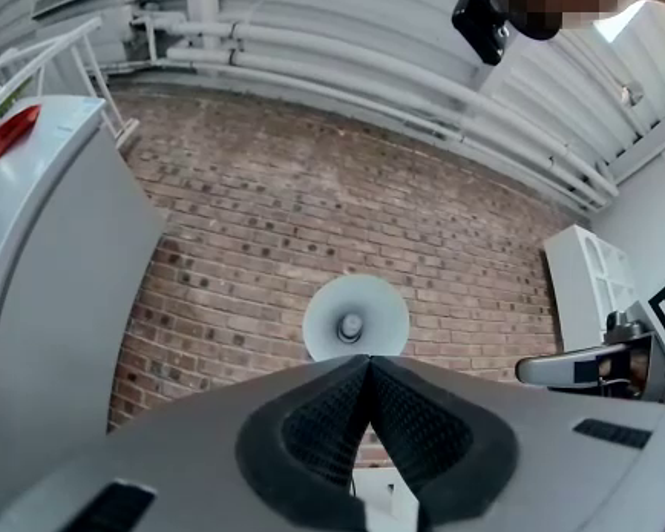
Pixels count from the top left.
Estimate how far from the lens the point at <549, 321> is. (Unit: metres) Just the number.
1.048
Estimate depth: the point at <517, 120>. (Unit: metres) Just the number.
1.015
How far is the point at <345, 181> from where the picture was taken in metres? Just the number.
1.126
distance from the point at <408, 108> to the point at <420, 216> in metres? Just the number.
0.714
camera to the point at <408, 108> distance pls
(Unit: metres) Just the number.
1.173
